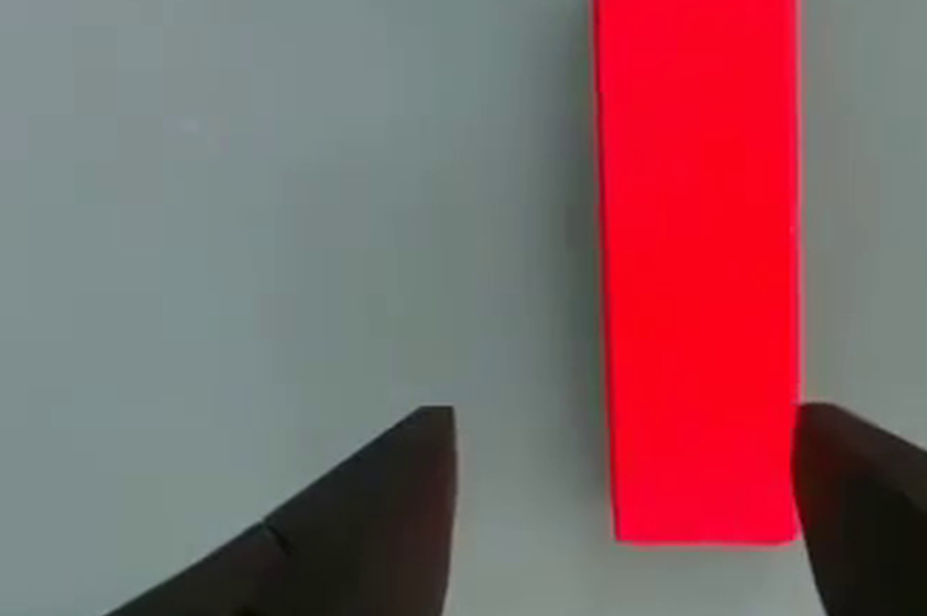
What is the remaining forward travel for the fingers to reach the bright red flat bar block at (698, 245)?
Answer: Approximately 0.040 meters
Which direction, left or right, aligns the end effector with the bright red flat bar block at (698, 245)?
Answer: Right
